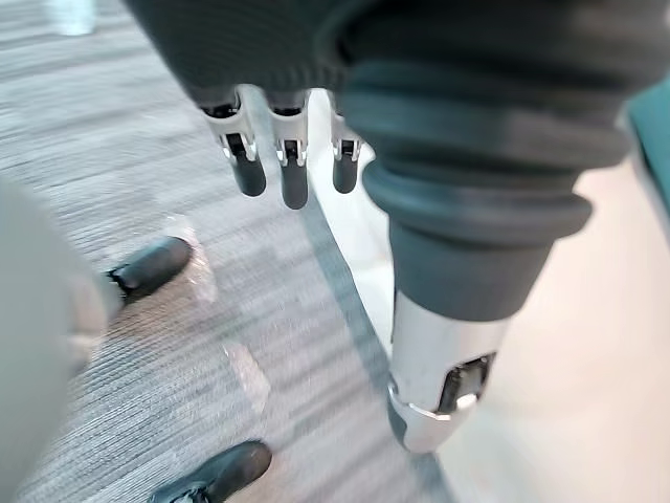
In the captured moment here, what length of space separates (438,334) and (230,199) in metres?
0.61

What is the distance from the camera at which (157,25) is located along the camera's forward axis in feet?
0.21

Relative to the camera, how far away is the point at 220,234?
59.9cm

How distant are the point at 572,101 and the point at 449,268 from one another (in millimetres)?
32

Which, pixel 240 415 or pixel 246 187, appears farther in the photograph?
pixel 240 415

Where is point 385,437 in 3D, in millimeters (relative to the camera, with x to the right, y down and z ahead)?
(88, 359, 638)

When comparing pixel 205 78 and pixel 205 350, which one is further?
pixel 205 350

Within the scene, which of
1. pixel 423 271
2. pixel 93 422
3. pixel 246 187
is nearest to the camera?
pixel 423 271

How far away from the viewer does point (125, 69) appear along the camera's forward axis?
60.3 centimetres

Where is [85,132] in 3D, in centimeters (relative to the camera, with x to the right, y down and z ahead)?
(-45.7, -22.6, 56.2)

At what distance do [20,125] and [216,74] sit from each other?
717 millimetres

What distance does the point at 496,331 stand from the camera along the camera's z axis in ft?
0.23

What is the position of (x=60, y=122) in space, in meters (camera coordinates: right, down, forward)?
(-0.496, -0.242, 0.554)

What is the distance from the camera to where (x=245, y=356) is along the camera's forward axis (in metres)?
0.58

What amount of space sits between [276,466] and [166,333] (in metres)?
0.31

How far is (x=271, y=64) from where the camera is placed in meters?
0.07

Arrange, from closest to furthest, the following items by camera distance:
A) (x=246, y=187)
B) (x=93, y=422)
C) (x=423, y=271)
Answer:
1. (x=423, y=271)
2. (x=246, y=187)
3. (x=93, y=422)

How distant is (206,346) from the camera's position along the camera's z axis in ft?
1.85

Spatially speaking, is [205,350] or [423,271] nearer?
[423,271]

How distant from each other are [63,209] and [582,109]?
2.298 ft

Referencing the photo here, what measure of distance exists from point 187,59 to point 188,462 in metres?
0.64

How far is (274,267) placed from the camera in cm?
62.2

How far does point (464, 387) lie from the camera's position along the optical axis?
0.265 feet
